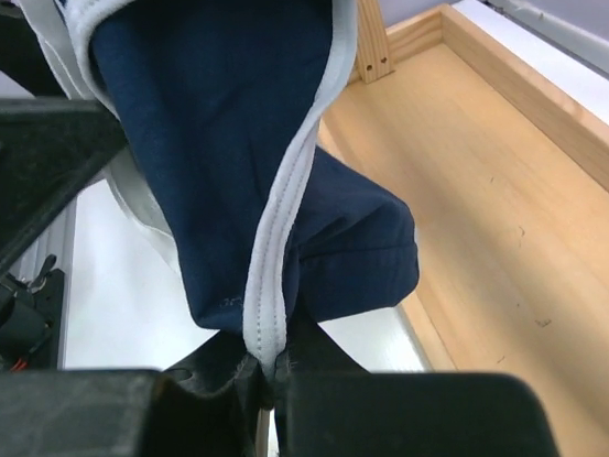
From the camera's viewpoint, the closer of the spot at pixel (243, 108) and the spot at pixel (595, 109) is the spot at pixel (243, 108).
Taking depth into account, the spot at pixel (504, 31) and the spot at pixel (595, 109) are 19.5 cm apart.
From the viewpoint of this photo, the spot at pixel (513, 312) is 36.5 cm away.
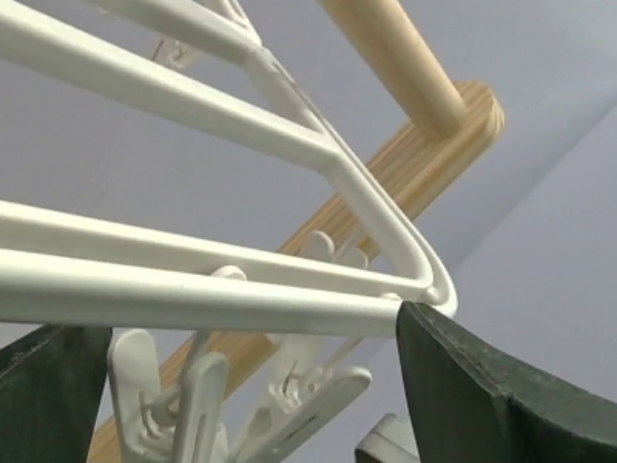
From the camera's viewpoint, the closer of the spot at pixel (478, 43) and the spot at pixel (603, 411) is the spot at pixel (603, 411).
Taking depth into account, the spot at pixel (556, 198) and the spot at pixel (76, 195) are 69.4 cm apart.
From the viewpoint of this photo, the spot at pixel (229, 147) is 63.0 cm away.
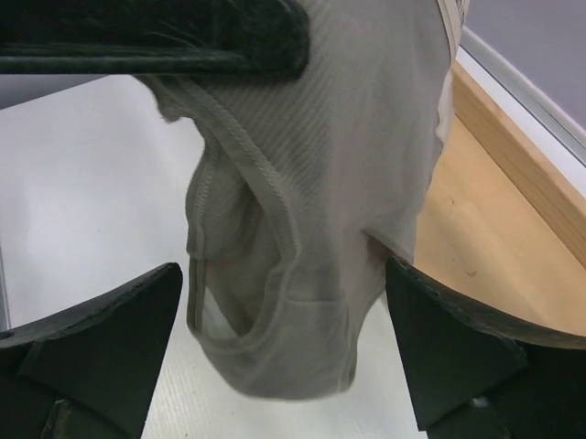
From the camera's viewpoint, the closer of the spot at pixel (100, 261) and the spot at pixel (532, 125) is the spot at pixel (100, 261).
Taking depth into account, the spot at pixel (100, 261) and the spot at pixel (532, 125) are 59.2 cm apart.
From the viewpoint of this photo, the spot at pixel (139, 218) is 43.2 cm away.
